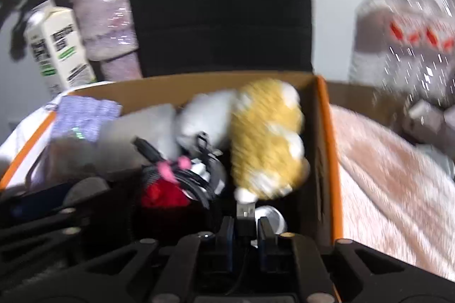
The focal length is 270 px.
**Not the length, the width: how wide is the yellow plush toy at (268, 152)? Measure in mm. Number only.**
50

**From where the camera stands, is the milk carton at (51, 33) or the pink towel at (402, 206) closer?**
pink towel

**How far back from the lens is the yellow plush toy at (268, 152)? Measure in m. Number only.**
0.178

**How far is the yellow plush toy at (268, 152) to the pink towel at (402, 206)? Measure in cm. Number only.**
12.8

